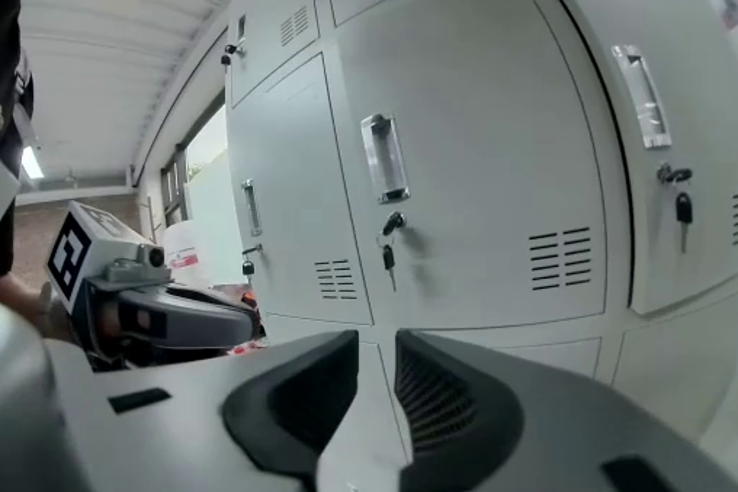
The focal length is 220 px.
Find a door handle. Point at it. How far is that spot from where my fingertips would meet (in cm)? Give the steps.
Where the fingertips would meet: at (360, 328), depth ≈ 10.7 cm
Door handle: at (376, 158), depth ≈ 26.6 cm
Ahead = object depth − fingertip depth = 26.6 − 10.7 = 15.9 cm
Right of the fingertips ≈ 1.1 cm
Down from the fingertips ≈ -13.6 cm
Distance = √(ahead² + right² + down²) = √(15.9² + 1.1² + (-13.6)²) = 21.0 cm
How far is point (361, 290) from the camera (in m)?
0.303
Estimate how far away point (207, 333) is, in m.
0.122
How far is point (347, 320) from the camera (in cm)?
32.1
